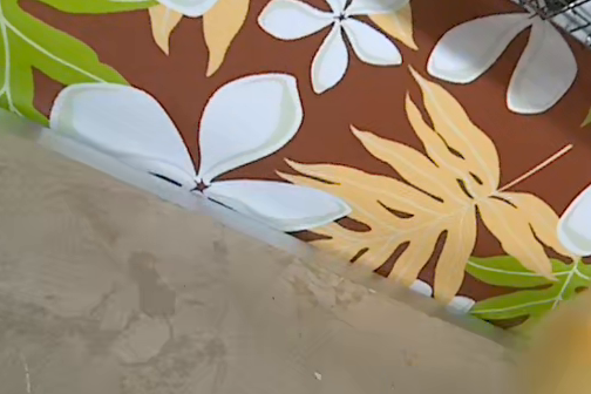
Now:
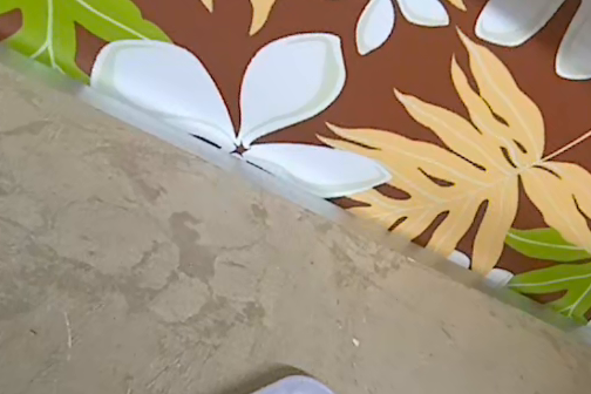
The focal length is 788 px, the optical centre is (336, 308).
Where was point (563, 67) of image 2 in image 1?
[514, 102]
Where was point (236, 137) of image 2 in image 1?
[196, 175]
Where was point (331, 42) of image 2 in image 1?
[287, 82]
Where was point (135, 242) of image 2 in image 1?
[94, 284]
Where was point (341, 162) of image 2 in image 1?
[301, 196]
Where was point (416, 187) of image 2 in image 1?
[376, 219]
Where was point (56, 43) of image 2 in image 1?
[14, 88]
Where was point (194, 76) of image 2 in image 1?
[152, 117]
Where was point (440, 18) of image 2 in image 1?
[392, 57]
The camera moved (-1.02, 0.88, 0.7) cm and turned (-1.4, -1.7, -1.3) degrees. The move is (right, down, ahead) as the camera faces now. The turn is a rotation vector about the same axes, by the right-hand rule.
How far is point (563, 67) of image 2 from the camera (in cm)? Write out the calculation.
In image 1: (514, 102)
Lens distortion: small, but non-square pixels can throw off triangulation
Depth ~ 54.2 cm
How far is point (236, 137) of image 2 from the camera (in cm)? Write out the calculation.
In image 1: (196, 175)
Lens distortion: small, but non-square pixels can throw off triangulation
Depth ~ 58.0 cm
